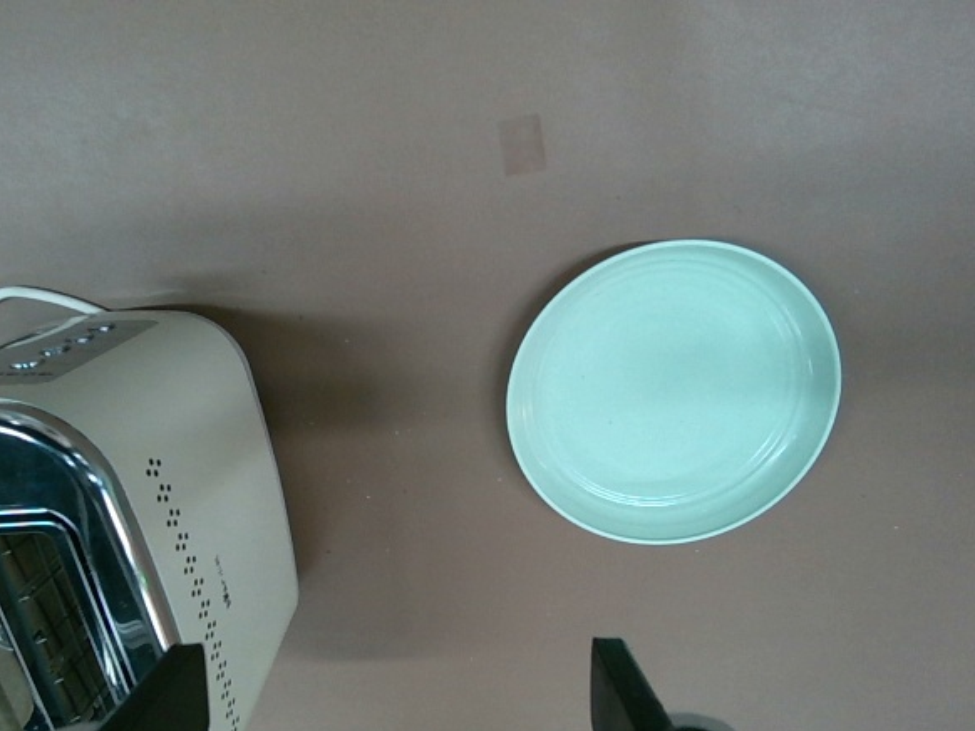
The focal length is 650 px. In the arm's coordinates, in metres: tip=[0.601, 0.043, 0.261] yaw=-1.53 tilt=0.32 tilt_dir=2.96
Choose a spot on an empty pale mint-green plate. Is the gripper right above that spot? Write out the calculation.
Empty pale mint-green plate: at (672, 389)
Where the gripper would land: (457, 342)
Offset right in the image: about 0.136 m
Offset up in the image: about -0.029 m
Image right, in the arm's axes = (cos(yaw), sin(yaw)) = (cos(-1.53), sin(-1.53)) = (0.041, -0.999)
Image up, in the arm's axes = (-sin(yaw), cos(yaw)) = (0.999, 0.041)
Move = offset right * image right + offset up * image up = 0.136 * (0.041, -0.999) + (-0.029) * (0.999, 0.041) = (-0.023, -0.137) m
Goal = tip + move = (0.601, 0.043) + (-0.023, -0.137) = (0.578, -0.094) m
Length of the move = sqrt((-0.023)^2 + (-0.137)^2) = 0.139 m
Lined up (within 0.02 m)? 0.139 >= 0.02, so no
